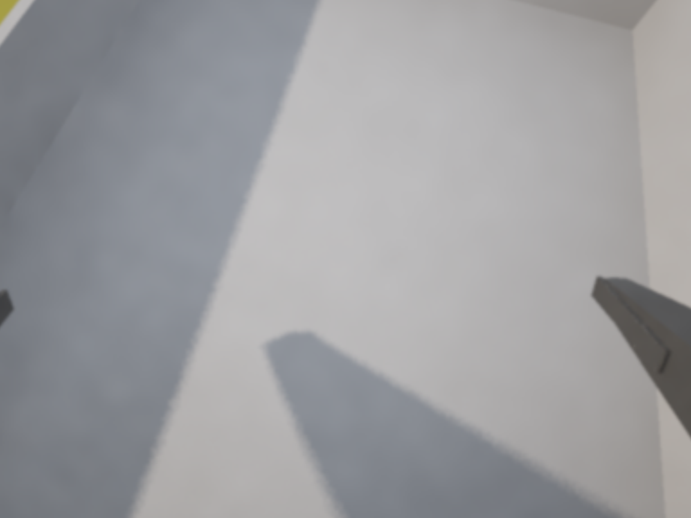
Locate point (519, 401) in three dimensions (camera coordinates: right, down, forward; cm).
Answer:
(4.2, 3.4, 13.1)

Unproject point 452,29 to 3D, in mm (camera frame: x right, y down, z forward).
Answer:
(38, -81, 181)

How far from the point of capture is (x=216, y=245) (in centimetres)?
13.6

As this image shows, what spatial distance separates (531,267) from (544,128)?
51mm

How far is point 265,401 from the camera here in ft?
0.40

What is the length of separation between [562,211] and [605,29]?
0.282 feet

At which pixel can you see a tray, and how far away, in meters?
(326, 241), 0.141 meters

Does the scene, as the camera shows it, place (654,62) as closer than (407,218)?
No

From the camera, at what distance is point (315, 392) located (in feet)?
0.41

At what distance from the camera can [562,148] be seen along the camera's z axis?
166mm

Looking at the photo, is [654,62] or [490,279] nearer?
[490,279]

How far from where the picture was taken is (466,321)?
5.42 inches

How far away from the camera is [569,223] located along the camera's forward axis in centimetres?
15.5

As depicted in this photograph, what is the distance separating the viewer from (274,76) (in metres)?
0.16

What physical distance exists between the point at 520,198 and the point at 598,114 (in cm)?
4.8

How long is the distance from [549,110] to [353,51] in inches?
2.66

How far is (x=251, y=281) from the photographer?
133 millimetres
